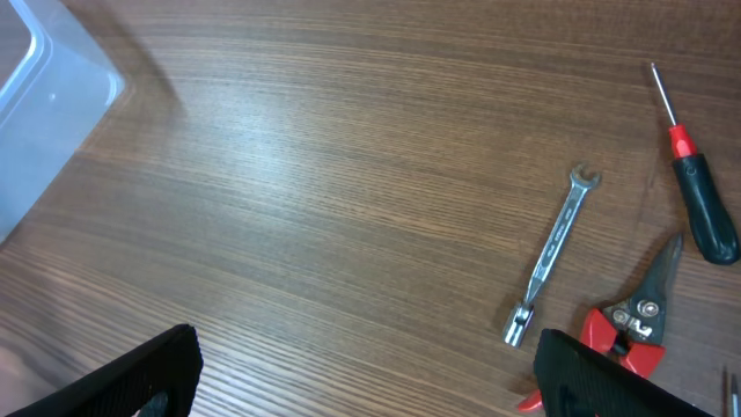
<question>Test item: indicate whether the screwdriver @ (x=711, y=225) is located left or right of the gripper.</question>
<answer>right</answer>
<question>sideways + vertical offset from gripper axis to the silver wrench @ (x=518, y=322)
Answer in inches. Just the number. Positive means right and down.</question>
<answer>[+4.5, +4.9]</answer>
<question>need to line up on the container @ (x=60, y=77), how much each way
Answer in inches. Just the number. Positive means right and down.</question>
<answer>[-11.5, -1.5]</answer>
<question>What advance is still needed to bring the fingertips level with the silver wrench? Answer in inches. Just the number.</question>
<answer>5.9</answer>
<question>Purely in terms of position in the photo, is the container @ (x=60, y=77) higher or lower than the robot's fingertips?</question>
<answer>Higher</answer>
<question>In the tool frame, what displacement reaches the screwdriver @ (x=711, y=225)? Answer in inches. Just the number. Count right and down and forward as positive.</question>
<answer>[+9.1, +1.7, +6.0]</answer>
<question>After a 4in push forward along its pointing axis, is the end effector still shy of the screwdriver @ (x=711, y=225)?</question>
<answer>Yes</answer>
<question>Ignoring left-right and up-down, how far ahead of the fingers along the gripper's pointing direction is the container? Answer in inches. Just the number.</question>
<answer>11.7</answer>
